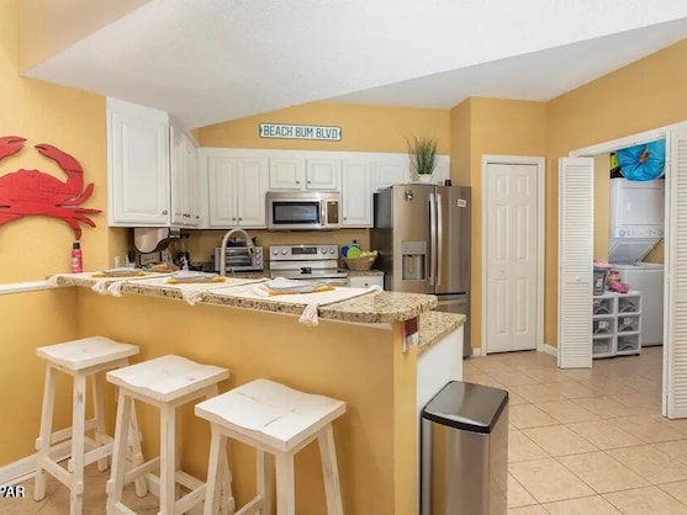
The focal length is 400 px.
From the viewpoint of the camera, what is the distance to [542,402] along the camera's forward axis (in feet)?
10.4

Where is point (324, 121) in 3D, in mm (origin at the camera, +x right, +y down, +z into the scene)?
(-207, -1504, 4426)

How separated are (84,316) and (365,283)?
245 cm

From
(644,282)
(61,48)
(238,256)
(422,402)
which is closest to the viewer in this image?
(422,402)

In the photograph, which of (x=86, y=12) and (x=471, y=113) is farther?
(x=471, y=113)

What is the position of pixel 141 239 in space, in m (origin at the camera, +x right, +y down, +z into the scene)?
(-1.45, -0.13, 2.83)

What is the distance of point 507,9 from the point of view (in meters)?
1.72

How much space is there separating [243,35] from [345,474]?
1928mm

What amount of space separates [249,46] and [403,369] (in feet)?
5.46

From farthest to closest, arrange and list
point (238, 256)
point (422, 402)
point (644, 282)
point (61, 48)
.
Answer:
point (644, 282), point (238, 256), point (61, 48), point (422, 402)

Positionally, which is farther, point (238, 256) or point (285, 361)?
point (238, 256)

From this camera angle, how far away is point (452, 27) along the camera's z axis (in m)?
1.85

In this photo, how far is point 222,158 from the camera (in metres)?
4.07

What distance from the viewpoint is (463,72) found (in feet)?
11.9

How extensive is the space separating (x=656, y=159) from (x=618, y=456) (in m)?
3.27

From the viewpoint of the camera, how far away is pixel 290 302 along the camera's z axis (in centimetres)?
142

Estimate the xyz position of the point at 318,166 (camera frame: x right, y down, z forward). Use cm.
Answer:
(-27, -97, 428)

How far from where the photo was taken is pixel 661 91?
10.5 feet

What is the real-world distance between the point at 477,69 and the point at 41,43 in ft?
10.5

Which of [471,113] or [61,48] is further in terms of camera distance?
[471,113]

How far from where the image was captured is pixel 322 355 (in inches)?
60.2

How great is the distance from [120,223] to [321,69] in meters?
1.63

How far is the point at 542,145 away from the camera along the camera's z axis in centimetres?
446
